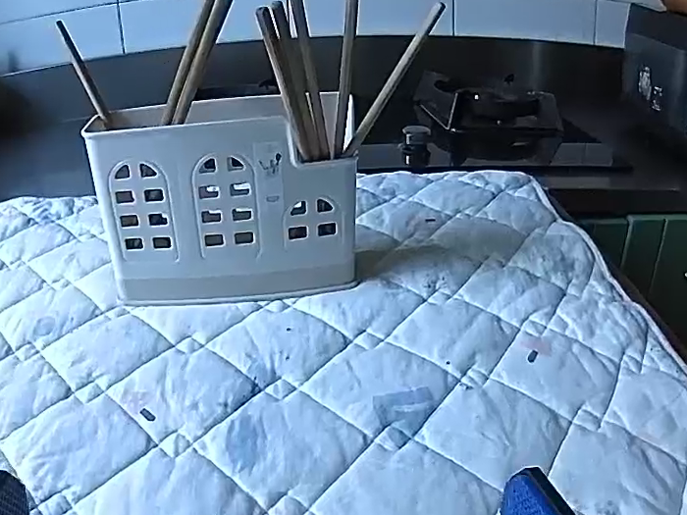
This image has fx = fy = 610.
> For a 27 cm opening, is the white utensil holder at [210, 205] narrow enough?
Yes
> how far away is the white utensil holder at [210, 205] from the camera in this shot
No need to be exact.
Approx. 17 in
